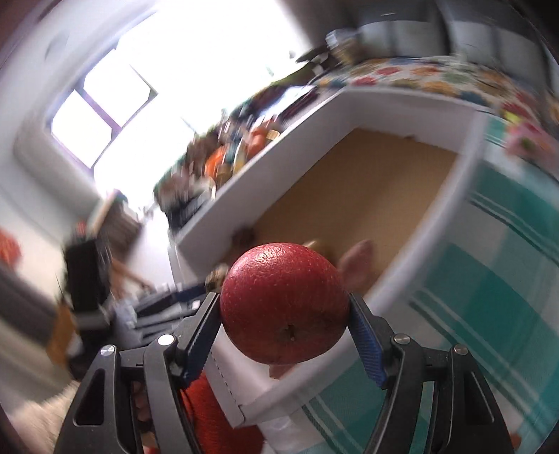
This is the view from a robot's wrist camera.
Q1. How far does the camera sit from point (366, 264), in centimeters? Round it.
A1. 23cm

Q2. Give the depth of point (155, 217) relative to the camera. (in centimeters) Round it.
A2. 308cm

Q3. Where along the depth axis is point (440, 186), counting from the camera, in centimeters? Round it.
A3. 25cm

